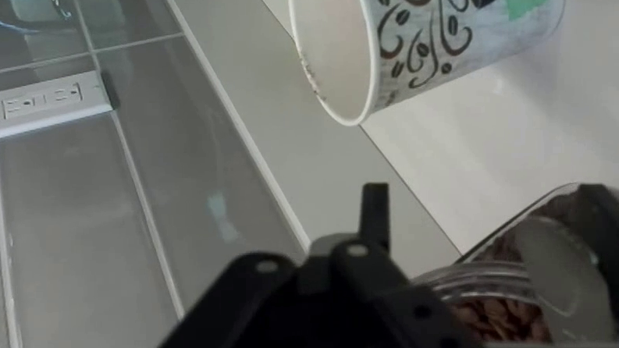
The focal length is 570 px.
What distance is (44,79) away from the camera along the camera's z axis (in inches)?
25.14

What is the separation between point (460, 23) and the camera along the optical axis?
0.791 ft

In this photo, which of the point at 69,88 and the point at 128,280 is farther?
the point at 69,88

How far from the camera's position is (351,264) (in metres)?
0.119

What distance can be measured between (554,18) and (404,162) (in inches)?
9.01

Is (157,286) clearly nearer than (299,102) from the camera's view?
Yes

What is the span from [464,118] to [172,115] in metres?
0.322

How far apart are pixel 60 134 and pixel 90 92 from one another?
0.204 ft

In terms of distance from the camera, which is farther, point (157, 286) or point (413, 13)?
point (157, 286)

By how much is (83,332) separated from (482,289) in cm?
33.4

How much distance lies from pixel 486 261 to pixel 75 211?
411 millimetres

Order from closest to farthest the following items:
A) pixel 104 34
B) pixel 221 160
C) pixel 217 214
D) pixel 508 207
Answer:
pixel 508 207 < pixel 217 214 < pixel 221 160 < pixel 104 34

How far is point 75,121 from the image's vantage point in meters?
0.588

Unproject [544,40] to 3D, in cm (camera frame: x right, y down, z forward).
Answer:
(12.3, -7.0, 28.7)

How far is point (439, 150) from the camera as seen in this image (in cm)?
42.5

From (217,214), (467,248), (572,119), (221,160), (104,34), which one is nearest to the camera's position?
(572,119)

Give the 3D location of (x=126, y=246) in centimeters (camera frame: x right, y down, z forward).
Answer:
(-14.3, 5.7, 47.8)

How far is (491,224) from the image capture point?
388 mm

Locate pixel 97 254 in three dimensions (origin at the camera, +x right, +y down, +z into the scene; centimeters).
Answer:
(-16.3, 6.3, 47.2)

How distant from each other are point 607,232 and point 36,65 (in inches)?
25.70

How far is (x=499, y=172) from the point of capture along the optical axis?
361 millimetres

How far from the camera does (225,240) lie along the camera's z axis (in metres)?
0.476

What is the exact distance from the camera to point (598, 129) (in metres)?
0.271
